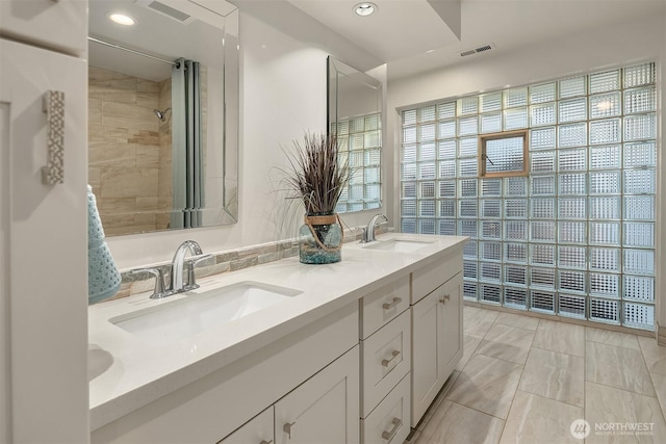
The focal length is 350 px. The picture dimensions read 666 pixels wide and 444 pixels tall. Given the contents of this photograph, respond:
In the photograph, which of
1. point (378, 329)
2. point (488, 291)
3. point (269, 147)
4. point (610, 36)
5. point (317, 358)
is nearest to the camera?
point (317, 358)

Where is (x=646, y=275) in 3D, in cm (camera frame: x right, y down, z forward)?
(229, 39, 253)

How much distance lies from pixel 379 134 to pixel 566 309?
2.14 meters

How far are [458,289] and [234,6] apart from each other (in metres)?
1.79

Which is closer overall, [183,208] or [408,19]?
[183,208]

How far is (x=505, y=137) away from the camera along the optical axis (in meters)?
3.05

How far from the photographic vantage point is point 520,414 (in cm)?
169

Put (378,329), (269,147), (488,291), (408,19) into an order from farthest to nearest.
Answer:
(488,291) → (408,19) → (269,147) → (378,329)

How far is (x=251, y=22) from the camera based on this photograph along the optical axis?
4.87 feet

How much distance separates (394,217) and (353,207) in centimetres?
160

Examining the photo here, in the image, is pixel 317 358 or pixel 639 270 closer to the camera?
pixel 317 358

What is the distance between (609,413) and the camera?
5.50 ft

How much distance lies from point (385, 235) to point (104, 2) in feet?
6.37

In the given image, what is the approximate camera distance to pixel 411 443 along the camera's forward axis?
4.93 feet

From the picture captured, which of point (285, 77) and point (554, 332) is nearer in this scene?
point (285, 77)

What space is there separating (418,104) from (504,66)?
2.61ft

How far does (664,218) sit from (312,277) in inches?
103

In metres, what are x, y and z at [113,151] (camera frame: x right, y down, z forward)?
(-0.66, -0.21, 1.04)

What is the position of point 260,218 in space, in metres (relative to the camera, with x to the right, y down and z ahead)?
(-0.32, -0.01, 1.54)

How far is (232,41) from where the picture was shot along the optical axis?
1.38 m

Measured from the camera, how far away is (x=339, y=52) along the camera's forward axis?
6.75 ft

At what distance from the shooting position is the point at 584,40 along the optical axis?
2607 millimetres

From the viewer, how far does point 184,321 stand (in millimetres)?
989
